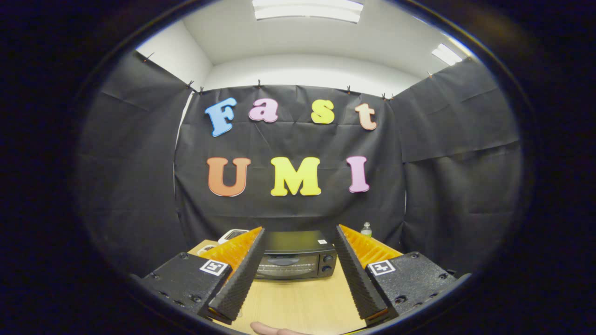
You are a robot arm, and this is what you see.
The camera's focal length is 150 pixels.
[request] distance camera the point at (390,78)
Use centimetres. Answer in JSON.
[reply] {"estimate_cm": 143.9}
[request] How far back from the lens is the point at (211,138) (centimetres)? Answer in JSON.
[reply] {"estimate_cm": 97.7}
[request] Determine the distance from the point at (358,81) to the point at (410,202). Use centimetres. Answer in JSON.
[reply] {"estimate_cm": 156.8}
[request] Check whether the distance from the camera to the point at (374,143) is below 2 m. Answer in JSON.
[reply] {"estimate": true}
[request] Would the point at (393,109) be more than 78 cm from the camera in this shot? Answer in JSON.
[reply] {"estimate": true}
